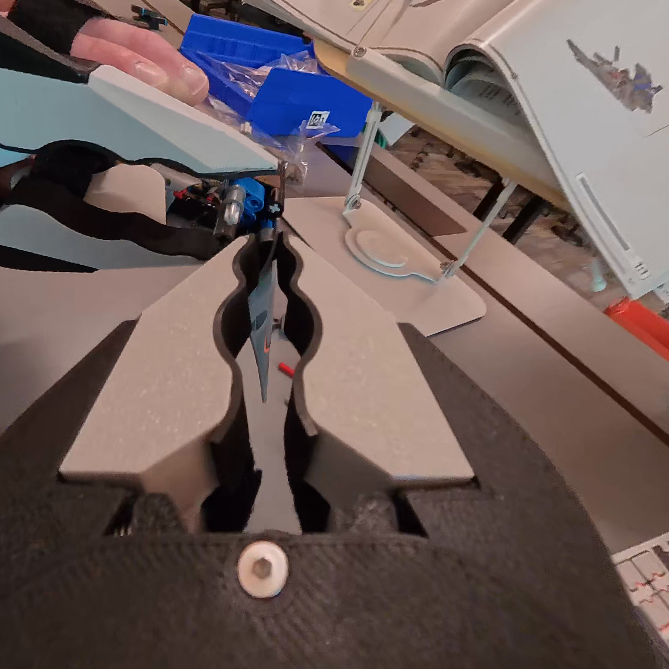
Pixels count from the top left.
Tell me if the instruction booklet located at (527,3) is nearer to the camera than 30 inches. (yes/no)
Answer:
yes
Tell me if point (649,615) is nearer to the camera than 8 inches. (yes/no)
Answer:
no
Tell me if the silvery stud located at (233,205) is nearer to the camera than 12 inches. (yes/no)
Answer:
yes
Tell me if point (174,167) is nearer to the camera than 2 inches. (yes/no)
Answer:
no
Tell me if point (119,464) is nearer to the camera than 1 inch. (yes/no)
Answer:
no
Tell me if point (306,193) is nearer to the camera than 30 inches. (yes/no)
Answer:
yes
